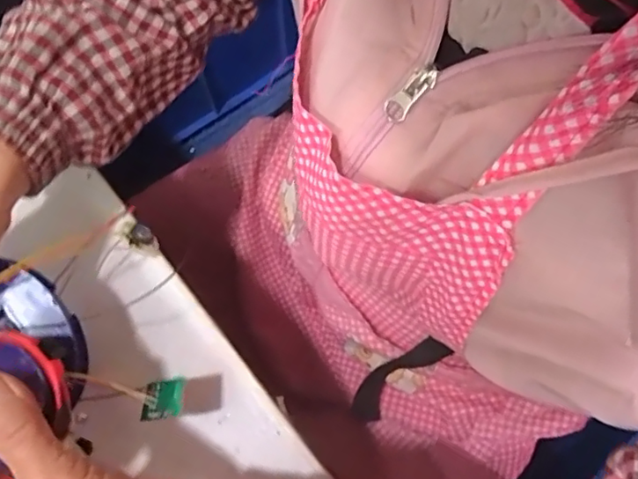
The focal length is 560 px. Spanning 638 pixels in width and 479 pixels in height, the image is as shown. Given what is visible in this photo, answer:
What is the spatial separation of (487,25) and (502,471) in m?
0.40

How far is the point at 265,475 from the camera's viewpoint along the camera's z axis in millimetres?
319

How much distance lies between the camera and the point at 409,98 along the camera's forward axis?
0.23 meters

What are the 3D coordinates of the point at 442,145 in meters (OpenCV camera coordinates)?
(0.048, -0.036, 0.221)

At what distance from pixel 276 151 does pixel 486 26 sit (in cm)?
34.1

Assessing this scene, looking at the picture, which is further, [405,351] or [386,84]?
[405,351]

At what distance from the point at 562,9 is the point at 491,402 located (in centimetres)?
33.5

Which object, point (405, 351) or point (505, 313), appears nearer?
point (505, 313)

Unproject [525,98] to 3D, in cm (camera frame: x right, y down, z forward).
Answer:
(7.3, -5.0, 20.0)

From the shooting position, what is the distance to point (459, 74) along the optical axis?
0.23m

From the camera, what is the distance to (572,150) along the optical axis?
0.617ft

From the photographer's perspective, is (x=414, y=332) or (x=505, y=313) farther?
(x=414, y=332)

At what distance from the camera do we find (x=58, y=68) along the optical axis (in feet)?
0.96

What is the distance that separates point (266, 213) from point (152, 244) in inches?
8.04

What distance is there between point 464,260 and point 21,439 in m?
0.20

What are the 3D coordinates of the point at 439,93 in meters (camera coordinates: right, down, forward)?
(0.049, -0.060, 0.232)

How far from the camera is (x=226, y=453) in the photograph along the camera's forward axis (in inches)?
12.74

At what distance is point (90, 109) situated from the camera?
0.981ft

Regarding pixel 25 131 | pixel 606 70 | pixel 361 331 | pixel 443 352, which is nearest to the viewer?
pixel 606 70

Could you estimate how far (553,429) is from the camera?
45.6 centimetres

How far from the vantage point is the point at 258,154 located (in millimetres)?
543

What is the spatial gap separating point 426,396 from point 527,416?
0.262 feet

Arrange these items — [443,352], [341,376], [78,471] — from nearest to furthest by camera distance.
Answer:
[78,471] → [443,352] → [341,376]
